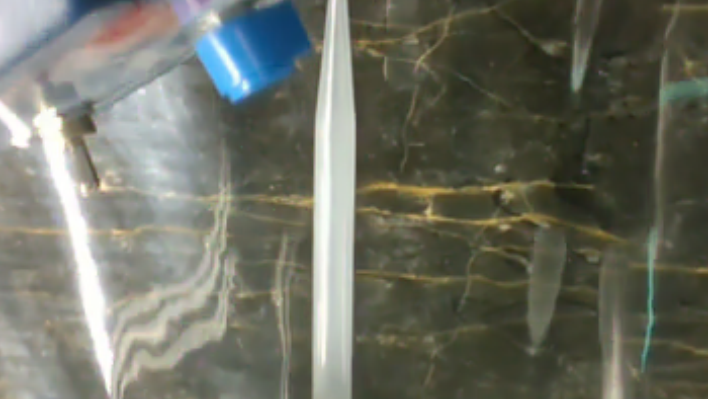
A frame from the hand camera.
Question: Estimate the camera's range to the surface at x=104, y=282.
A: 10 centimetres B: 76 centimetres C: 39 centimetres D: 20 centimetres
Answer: C

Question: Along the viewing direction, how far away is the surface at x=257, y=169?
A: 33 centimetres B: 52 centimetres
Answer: A

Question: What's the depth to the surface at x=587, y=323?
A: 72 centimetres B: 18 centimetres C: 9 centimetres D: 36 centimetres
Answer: D

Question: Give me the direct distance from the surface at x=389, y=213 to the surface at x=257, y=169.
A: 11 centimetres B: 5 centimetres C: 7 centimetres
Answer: B

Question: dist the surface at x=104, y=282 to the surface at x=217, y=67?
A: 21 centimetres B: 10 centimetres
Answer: A

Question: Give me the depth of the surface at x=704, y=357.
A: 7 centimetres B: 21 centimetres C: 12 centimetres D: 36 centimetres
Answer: D

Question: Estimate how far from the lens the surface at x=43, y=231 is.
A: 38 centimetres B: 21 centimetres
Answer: A

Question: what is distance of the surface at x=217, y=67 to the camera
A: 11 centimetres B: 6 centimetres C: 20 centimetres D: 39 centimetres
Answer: C

